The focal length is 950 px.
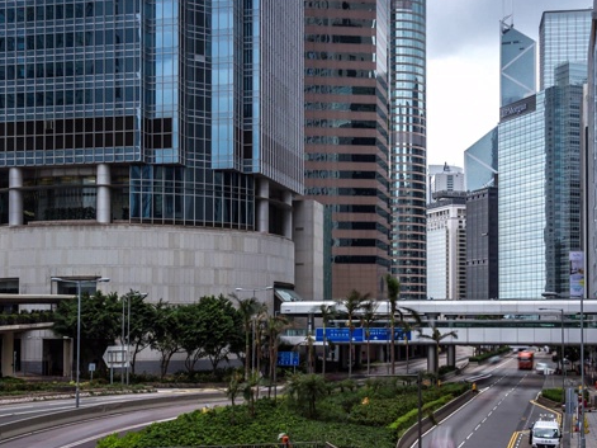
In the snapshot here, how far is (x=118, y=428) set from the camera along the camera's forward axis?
6118cm

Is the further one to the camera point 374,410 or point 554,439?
point 374,410

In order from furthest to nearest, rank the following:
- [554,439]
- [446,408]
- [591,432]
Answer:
1. [446,408]
2. [591,432]
3. [554,439]

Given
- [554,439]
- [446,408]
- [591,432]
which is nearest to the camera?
[554,439]

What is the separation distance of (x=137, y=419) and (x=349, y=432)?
64.5ft

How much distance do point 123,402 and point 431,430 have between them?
23698 millimetres

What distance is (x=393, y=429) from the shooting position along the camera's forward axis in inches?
2182

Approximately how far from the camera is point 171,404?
78625 millimetres

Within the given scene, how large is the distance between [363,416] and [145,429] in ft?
52.0

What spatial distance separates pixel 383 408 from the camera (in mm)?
65782

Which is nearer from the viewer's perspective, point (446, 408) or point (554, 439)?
point (554, 439)

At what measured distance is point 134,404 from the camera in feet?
240

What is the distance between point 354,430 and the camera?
54034 millimetres

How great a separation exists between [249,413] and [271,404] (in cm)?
649

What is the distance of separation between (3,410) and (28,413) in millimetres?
4652

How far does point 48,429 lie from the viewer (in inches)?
2367

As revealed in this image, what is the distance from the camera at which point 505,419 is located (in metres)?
73.0

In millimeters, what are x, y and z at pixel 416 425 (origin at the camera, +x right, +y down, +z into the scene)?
(7638, 13059, 61429)

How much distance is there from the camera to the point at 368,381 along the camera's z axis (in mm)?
78984

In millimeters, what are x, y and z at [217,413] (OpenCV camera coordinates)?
(-5162, 12039, 60931)

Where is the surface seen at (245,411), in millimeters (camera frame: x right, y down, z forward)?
(-3433, 12124, 61707)

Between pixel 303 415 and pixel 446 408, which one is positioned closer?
pixel 303 415

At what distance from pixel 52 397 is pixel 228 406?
22137 mm
